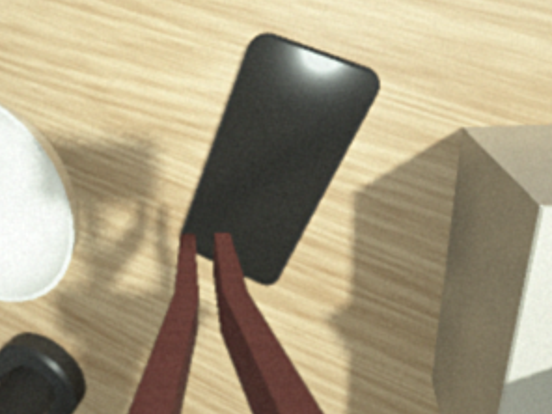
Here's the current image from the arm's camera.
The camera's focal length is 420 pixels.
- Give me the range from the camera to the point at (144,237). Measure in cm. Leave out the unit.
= 28.9
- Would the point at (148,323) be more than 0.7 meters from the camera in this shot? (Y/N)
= N.
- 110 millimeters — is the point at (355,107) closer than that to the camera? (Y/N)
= N.
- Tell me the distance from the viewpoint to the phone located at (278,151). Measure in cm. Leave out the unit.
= 24.3
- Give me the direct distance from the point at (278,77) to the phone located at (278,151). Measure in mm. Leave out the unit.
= 41
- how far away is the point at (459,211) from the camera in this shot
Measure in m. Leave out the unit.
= 0.239
